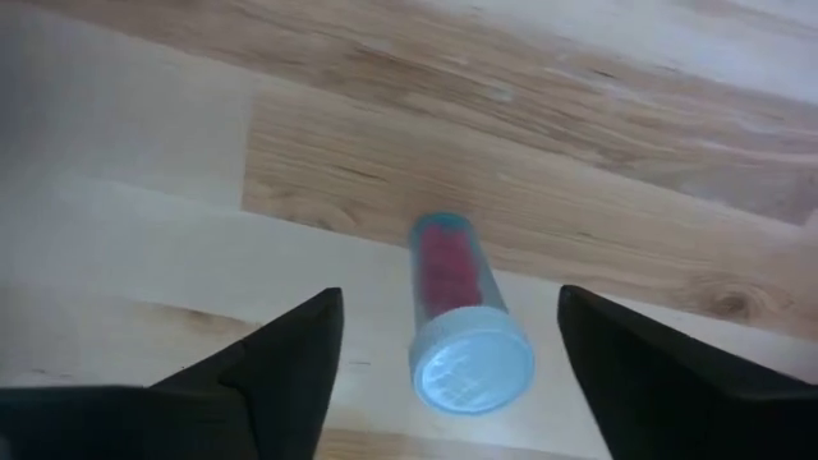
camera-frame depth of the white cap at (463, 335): 0.080 m
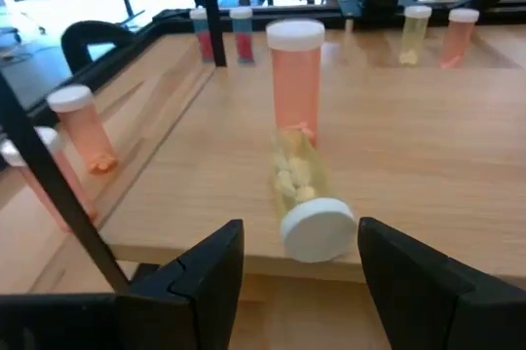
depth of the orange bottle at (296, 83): 0.149 m
